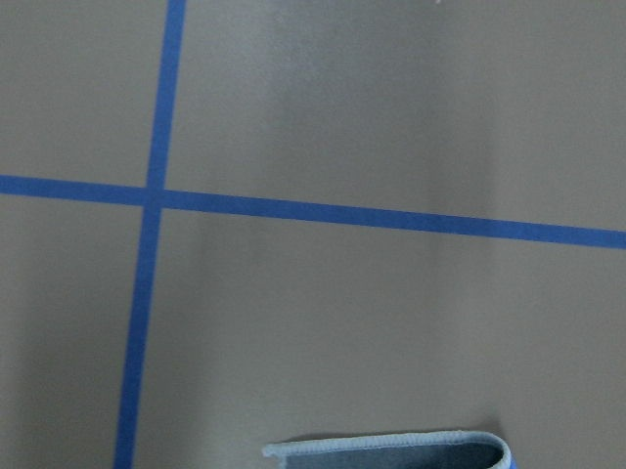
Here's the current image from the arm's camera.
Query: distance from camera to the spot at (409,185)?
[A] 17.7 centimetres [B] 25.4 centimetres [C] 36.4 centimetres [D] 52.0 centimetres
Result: B
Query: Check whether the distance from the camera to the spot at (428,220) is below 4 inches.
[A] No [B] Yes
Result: A
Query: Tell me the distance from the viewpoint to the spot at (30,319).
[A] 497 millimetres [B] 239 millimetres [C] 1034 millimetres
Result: B
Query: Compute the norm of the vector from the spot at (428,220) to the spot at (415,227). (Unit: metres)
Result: 0.009 metres.
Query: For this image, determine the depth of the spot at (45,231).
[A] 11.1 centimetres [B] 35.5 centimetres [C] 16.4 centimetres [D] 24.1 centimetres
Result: D
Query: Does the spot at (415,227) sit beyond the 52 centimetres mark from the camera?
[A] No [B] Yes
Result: A
